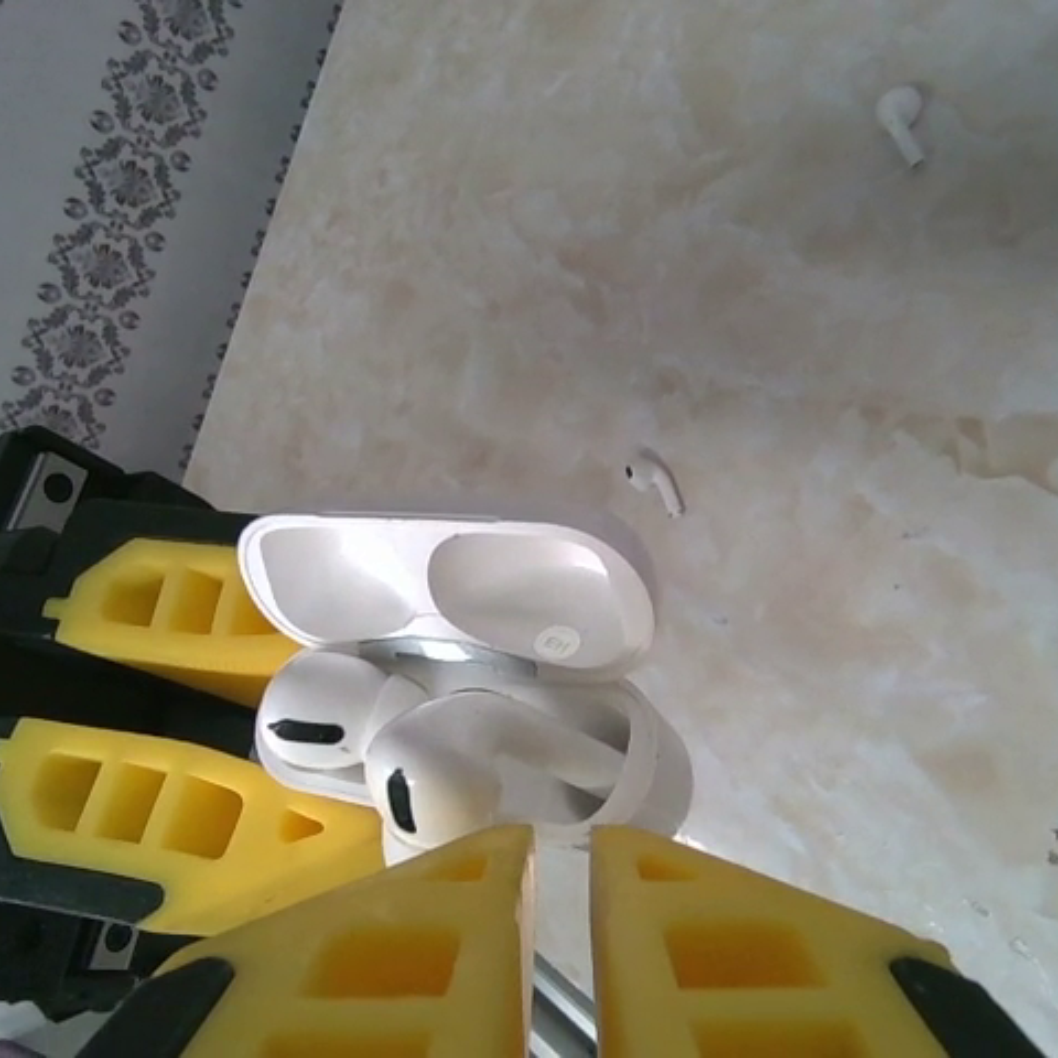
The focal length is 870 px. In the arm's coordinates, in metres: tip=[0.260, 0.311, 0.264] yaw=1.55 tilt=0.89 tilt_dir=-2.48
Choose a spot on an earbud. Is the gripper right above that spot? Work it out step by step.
Earbud: pixel (649, 472)
Where the gripper would land: (1019, 758)
Error right in the image ≈ -0.140 m
Error up in the image ≈ 0.123 m
Image right, in the arm's axes = (cos(yaw), sin(yaw)) = (cos(1.55), sin(1.55)) = (0.021, 1.000)
Image up, in the arm's axes = (-sin(yaw), cos(yaw)) = (-1.000, 0.021)
Move = error right × image right + error up × image up = -0.140 × (0.021, 1.000) + 0.123 × (-1.000, 0.021) = (-0.126, -0.137) m
Goal = tip + move = (0.260, 0.311) + (-0.126, -0.137) = (0.134, 0.174) m
Length of the move = √((-0.126)² + (-0.137)²) = 0.186 m
Lined up (within 0.02 m)? 0.186 ≥ 0.02, so no
